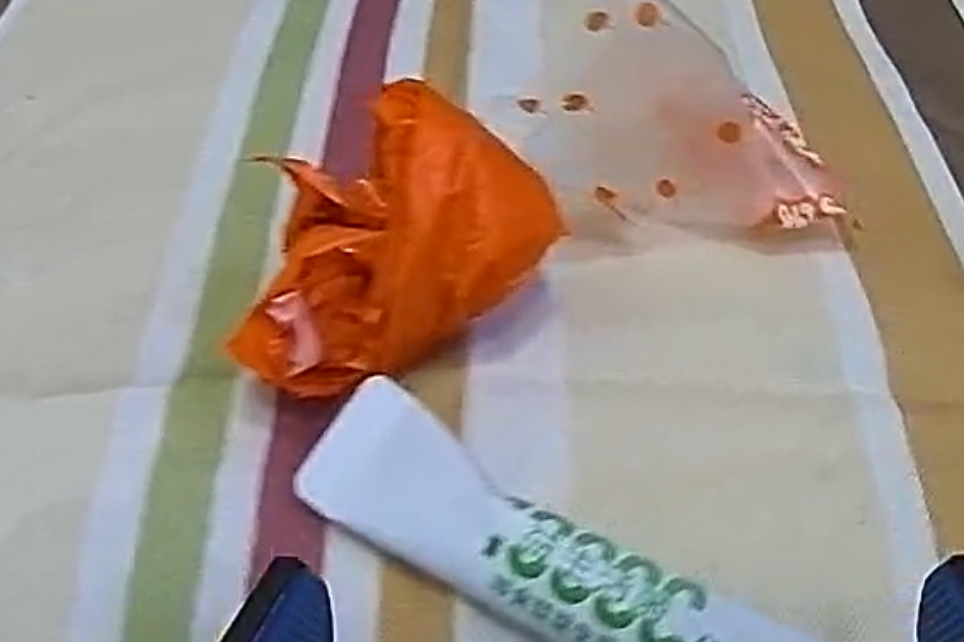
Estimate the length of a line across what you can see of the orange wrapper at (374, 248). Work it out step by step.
Physical size ≈ 3.6 cm
Opposite edges: (320, 167), (440, 347)
Apparent size = √((440 - 320)² + (347 - 167)²) = 216 px
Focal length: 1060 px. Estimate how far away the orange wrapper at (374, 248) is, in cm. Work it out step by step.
Distance = focal length · physical size / apparent size = 1060 · 3.6 / 216 = 17.7 cm
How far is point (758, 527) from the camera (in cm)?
16.4
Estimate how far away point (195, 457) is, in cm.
16.6
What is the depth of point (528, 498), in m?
0.165
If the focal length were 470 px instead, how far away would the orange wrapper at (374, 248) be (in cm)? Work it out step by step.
Distance = focal length · physical size / apparent size = 470 · 3.6 / 216 = 7.8 cm
